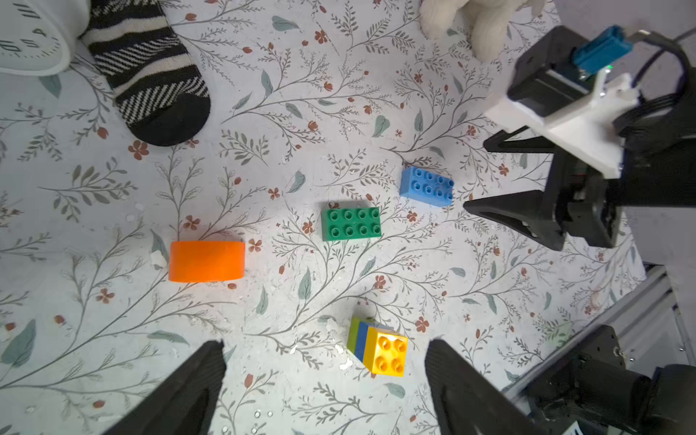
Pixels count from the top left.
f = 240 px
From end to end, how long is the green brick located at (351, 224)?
~2.5 inches

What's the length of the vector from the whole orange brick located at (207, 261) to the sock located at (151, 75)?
~6.7 inches

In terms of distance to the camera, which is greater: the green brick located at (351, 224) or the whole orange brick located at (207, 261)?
the green brick

